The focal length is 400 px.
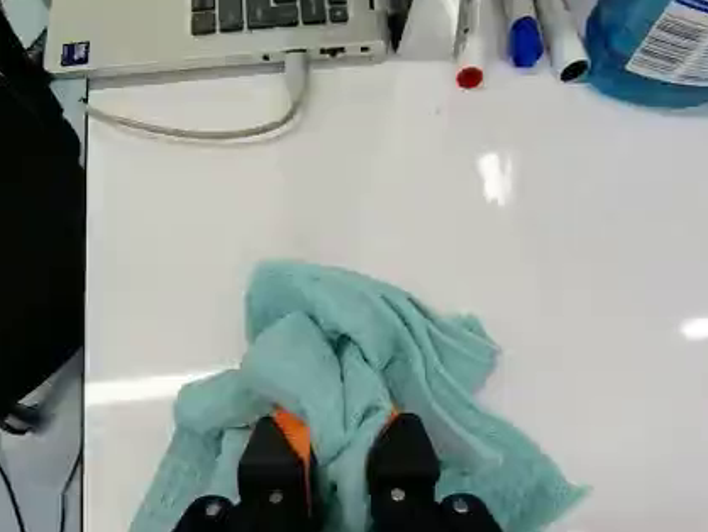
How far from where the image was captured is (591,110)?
281 millimetres

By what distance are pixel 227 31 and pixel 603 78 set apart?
0.237m

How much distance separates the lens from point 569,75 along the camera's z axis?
28.7 cm

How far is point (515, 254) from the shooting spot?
0.788 feet

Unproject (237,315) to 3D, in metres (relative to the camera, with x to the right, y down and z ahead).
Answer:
(-0.064, 0.028, 0.219)

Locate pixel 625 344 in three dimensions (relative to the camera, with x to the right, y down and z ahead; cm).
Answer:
(14.8, 4.4, 22.2)

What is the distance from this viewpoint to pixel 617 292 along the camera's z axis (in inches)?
9.19

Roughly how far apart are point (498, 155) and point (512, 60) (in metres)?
0.074

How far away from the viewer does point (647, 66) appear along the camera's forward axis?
26.0cm

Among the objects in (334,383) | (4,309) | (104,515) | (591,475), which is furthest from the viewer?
(4,309)

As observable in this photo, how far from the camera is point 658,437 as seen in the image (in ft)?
0.665

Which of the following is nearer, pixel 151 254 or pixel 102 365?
pixel 102 365

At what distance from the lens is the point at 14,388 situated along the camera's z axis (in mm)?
483

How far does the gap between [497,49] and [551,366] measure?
21.0 cm

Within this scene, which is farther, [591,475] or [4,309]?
[4,309]

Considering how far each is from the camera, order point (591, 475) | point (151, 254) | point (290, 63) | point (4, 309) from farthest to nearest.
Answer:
point (4, 309)
point (290, 63)
point (151, 254)
point (591, 475)

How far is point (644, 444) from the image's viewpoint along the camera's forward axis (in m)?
0.201

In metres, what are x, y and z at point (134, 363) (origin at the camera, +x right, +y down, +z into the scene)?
(-0.116, 0.051, 0.204)

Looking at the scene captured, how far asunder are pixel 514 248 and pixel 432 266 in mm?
49

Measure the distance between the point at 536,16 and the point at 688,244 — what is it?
0.570 feet

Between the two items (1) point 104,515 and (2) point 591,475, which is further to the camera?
(2) point 591,475

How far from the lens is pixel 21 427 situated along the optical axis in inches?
33.25

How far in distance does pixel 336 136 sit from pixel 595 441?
226mm
